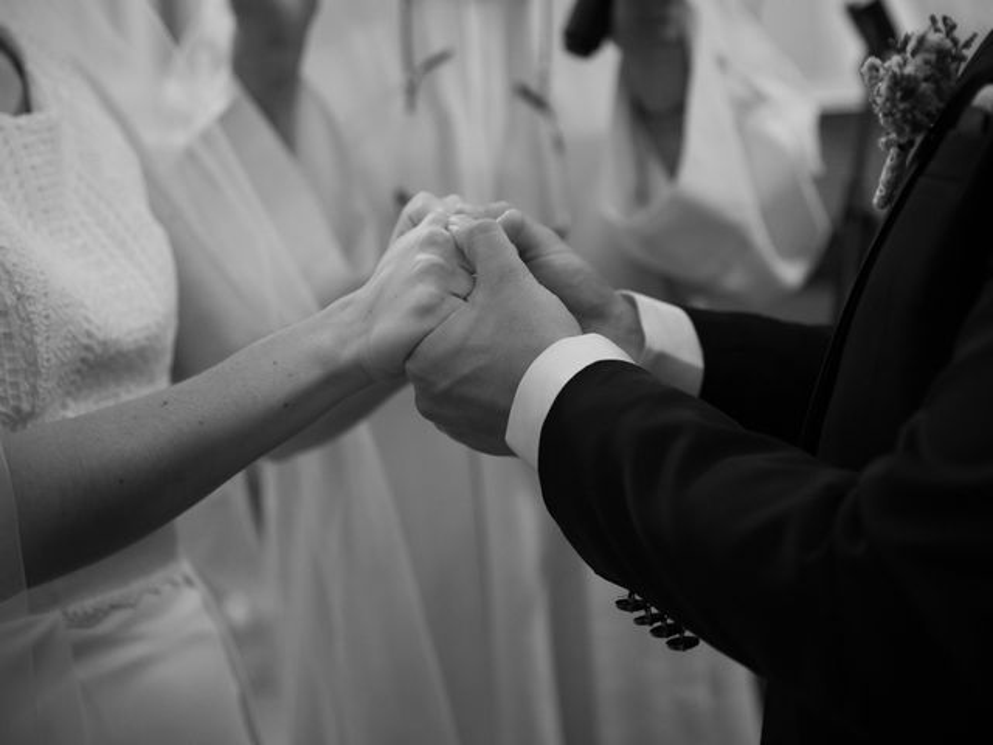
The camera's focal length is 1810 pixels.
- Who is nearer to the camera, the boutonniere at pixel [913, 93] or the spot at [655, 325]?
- the boutonniere at pixel [913, 93]
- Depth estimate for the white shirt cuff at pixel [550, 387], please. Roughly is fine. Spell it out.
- ninety-two centimetres
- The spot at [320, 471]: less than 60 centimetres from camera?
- no
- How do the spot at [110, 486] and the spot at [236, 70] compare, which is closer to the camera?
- the spot at [110, 486]
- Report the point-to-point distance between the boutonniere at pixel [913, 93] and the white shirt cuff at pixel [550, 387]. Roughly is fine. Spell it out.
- twenty-three centimetres
